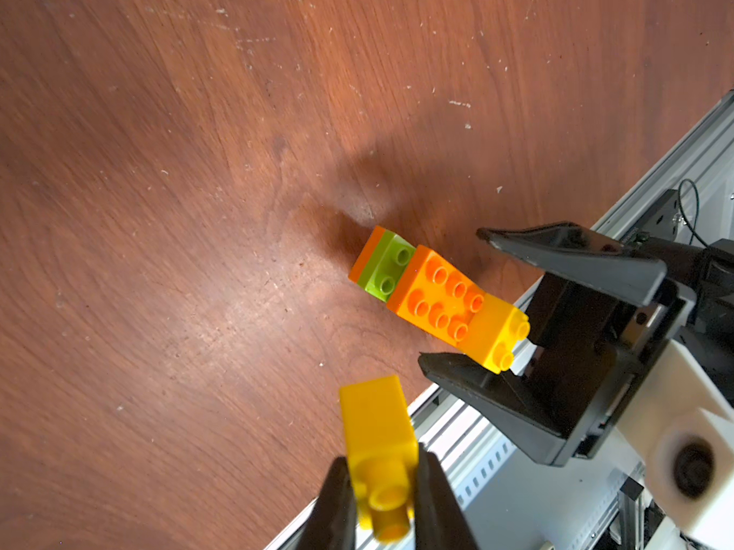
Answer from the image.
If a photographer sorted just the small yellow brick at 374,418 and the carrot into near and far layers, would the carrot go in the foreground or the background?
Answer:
the background
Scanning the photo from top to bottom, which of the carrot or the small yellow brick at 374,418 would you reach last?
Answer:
the small yellow brick
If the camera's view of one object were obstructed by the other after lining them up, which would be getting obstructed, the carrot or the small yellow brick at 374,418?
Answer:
the carrot
